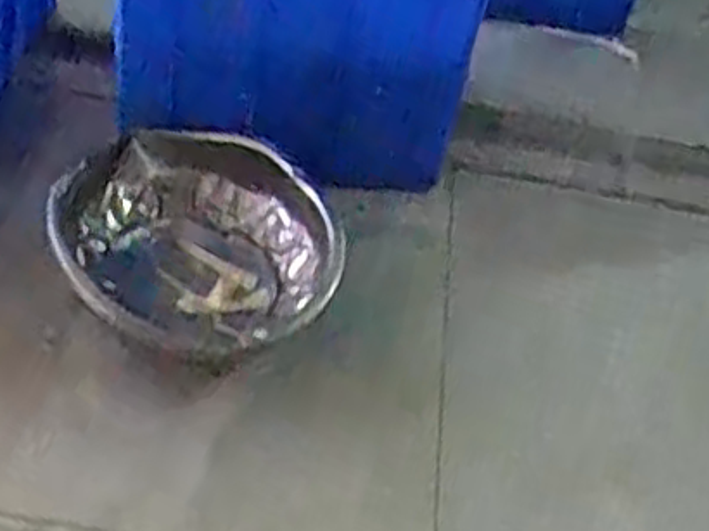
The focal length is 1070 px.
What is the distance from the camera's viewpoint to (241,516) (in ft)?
4.166

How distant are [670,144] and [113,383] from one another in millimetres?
1106

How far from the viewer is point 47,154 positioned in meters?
1.590

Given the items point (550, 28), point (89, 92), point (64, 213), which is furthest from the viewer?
point (550, 28)

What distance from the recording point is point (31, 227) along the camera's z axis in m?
1.533

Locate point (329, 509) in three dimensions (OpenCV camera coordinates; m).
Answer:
(-0.030, 0.295, 1.310)

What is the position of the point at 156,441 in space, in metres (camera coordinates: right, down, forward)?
(-0.242, 0.215, 1.322)

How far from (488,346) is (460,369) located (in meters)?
0.063

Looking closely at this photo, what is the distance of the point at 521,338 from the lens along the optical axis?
5.068ft

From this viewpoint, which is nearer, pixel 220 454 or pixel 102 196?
pixel 220 454

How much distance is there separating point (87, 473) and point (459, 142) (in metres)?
0.854

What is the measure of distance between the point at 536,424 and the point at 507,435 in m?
0.045

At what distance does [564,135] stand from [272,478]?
0.933 m

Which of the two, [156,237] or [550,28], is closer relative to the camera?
[156,237]

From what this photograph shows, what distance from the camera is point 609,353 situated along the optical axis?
152.0cm

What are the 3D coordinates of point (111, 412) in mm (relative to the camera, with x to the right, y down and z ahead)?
(-307, 186, 1367)

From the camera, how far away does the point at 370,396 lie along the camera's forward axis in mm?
1431

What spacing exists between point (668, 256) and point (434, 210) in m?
0.381

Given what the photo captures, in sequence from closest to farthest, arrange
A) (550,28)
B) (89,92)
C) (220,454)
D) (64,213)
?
(220,454)
(64,213)
(89,92)
(550,28)

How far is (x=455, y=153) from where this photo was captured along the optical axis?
1804 mm

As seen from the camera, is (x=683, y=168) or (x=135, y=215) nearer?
(x=135, y=215)

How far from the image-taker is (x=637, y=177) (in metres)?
1.854

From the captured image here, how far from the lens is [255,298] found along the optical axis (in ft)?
4.735
